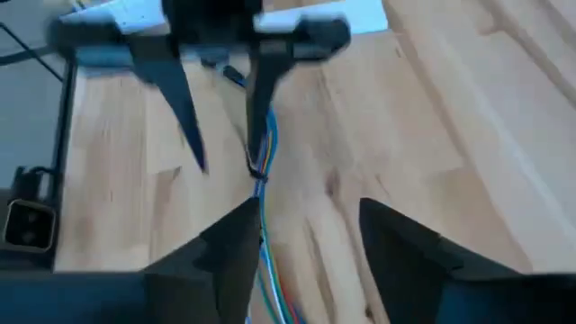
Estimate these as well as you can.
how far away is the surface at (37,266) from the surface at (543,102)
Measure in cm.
Around 51 cm, point to point.
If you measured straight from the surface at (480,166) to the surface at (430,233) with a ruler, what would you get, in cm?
I'd say 23 cm.
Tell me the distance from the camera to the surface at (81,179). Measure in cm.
Roughly 31 cm.
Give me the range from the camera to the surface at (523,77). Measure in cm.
The camera is 29 cm from the surface at (523,77).
